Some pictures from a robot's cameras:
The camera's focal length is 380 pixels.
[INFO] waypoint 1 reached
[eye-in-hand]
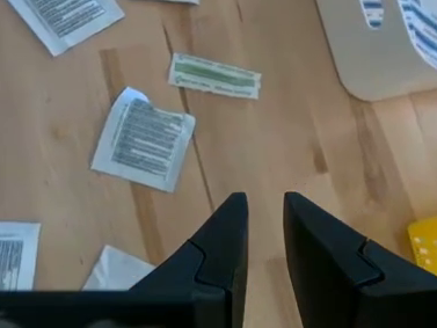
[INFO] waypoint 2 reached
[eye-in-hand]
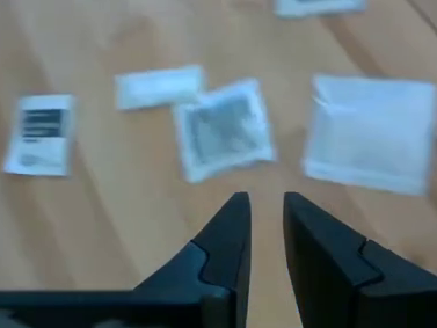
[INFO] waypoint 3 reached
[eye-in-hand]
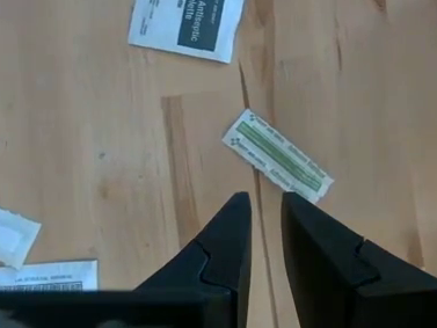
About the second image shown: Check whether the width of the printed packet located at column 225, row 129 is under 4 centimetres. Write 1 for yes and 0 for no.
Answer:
0
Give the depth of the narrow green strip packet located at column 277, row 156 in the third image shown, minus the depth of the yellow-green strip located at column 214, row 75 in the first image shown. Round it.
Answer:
-5 centimetres
